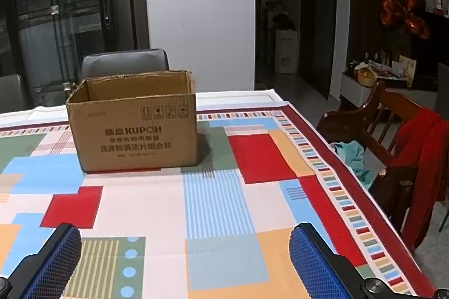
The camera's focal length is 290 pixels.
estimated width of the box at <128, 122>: 22.8 centimeters.
